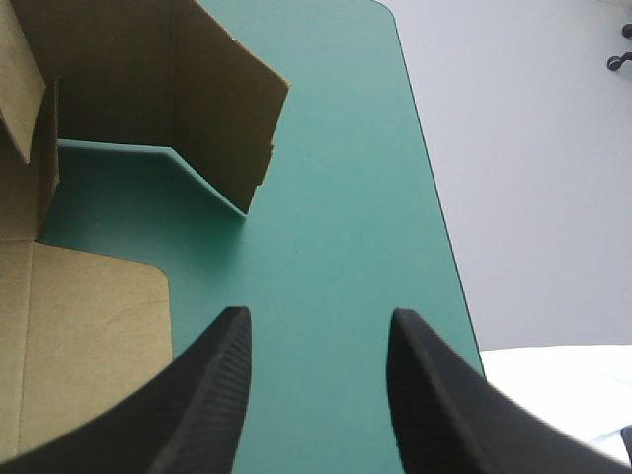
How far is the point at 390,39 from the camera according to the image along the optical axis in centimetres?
61.9

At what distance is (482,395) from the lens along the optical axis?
8.3 centimetres

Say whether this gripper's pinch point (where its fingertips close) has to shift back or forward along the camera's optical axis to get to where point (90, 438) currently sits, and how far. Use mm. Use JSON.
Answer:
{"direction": "back", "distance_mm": 55}

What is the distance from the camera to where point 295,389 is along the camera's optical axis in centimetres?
34.9

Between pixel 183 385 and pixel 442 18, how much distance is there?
93.4cm

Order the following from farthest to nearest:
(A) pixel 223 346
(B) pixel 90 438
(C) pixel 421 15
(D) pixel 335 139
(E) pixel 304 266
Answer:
(C) pixel 421 15, (D) pixel 335 139, (E) pixel 304 266, (A) pixel 223 346, (B) pixel 90 438

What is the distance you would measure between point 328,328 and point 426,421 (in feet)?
0.97

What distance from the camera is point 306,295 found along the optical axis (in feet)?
1.28

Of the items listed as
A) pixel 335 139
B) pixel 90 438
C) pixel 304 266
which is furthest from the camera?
pixel 335 139

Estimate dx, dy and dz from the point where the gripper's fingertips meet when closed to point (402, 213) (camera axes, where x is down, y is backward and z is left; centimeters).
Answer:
(-3.2, -34.3, -8.2)

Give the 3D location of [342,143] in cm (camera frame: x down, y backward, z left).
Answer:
(-7.1, -49.4, -2.8)

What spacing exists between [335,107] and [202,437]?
1.542 feet

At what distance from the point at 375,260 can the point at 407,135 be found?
0.17 meters

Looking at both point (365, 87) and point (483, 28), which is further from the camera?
point (483, 28)

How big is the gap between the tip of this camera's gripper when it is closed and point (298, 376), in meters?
0.25

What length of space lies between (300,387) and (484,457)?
0.30 metres

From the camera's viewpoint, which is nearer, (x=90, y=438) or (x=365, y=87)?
(x=90, y=438)

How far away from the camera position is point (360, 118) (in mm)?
522

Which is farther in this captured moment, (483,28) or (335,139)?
(483,28)

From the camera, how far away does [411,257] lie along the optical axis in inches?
17.32

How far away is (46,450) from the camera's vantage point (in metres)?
0.06

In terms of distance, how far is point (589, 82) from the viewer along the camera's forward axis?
95.1cm

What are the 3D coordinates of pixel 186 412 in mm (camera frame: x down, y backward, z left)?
(30, -74, 20)

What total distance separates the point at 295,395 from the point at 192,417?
0.953 ft

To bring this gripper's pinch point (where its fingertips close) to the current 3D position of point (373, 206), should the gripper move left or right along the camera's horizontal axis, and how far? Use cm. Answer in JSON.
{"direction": "right", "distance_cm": 5.4}

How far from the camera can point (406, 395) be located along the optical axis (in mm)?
102

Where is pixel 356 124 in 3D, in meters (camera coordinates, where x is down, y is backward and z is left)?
(-0.094, -0.515, -0.044)
